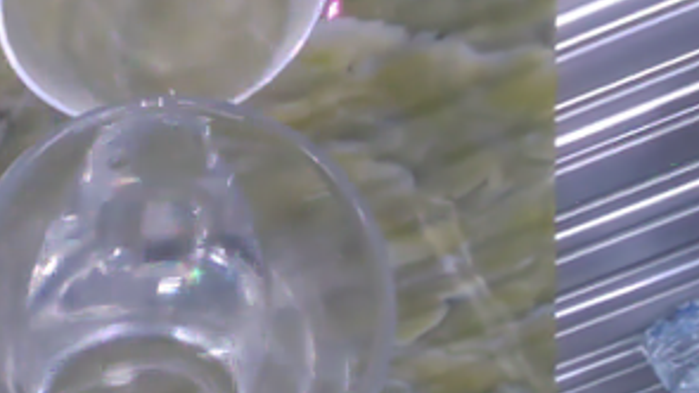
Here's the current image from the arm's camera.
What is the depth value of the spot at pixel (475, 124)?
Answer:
It's about 20.7in away.
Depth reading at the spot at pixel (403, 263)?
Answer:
Approximately 23.1in.
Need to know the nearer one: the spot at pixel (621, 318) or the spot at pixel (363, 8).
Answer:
The spot at pixel (363, 8).
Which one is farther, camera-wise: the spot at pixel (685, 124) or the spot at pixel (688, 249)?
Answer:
My answer is the spot at pixel (688, 249).
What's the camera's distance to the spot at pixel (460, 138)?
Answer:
20.9in.
